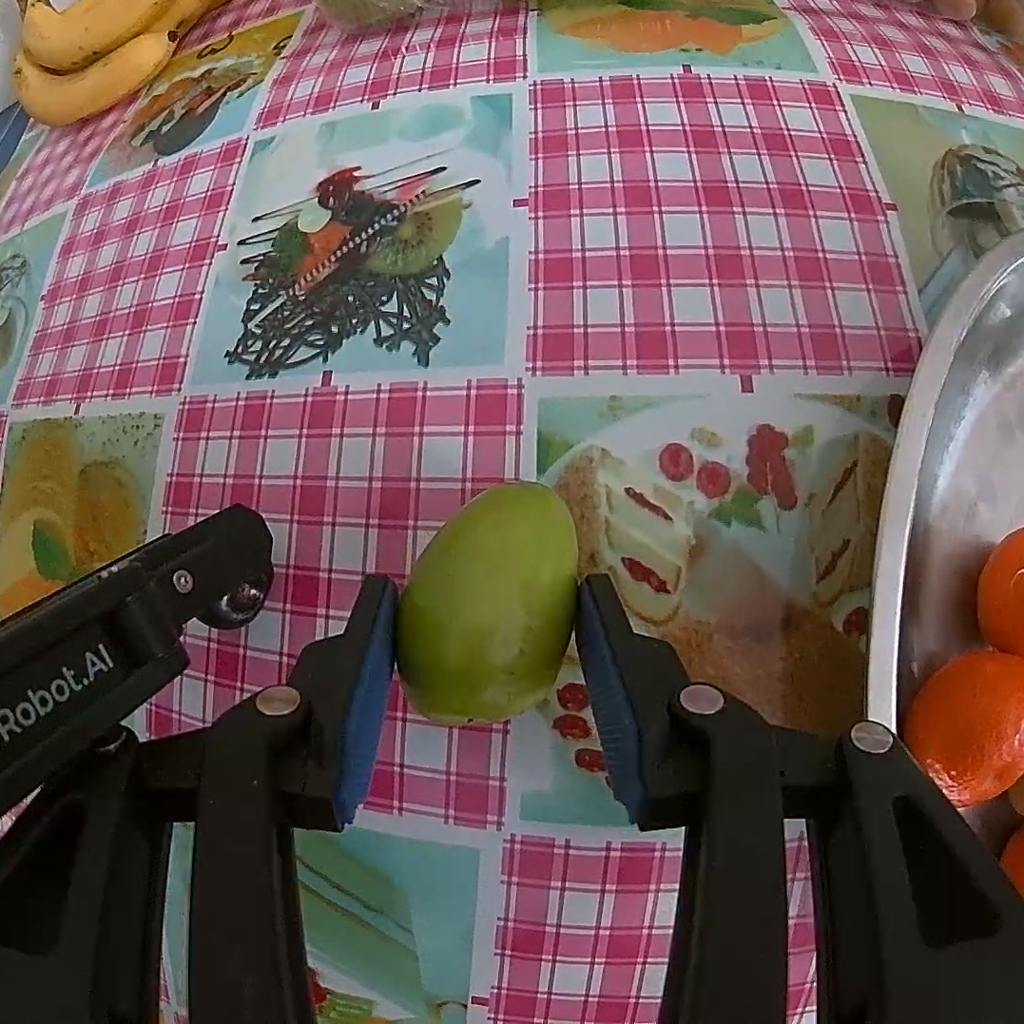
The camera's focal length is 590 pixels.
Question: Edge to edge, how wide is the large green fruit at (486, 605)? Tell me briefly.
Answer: In reality, the large green fruit at (486, 605) is 3.5 cm wide.

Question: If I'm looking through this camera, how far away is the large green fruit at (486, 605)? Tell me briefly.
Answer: The z-distance from the camera to the large green fruit at (486, 605) is 10.8 cm.

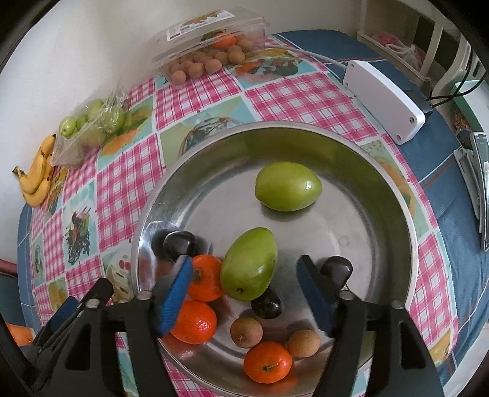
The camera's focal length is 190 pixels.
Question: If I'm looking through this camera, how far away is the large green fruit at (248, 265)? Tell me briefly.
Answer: The z-distance from the camera to the large green fruit at (248, 265) is 11.4 cm.

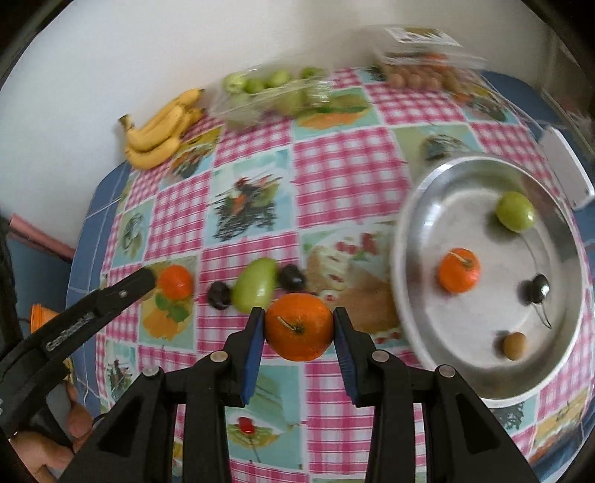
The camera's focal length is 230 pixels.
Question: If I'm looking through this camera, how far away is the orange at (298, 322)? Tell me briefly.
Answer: The z-distance from the camera to the orange at (298, 322) is 10.7 cm.

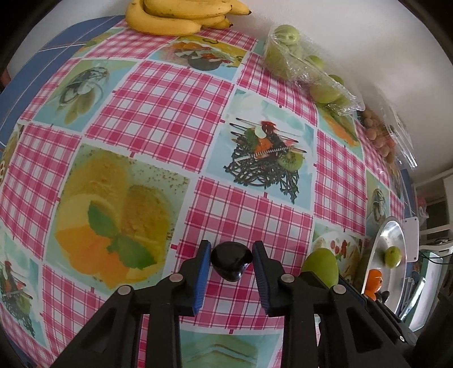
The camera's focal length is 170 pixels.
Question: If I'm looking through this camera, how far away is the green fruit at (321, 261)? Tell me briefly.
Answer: The z-distance from the camera to the green fruit at (321, 261) is 12.7 cm.

